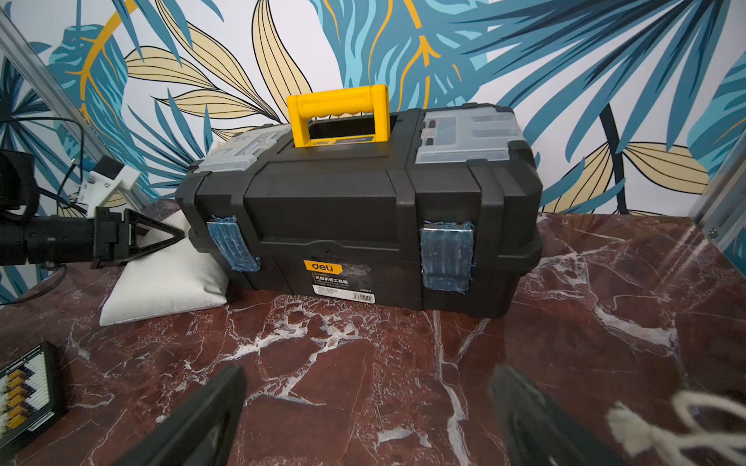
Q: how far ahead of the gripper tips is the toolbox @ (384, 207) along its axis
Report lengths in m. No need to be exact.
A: 0.17
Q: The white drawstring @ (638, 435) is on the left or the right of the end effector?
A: right
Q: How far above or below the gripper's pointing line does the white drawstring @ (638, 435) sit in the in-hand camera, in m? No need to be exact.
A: down: 0.16
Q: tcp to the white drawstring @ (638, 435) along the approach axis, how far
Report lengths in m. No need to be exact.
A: 0.06
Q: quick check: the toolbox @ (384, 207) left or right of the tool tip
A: right
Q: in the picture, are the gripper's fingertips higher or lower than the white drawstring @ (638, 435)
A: higher
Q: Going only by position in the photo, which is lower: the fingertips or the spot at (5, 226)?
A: the fingertips
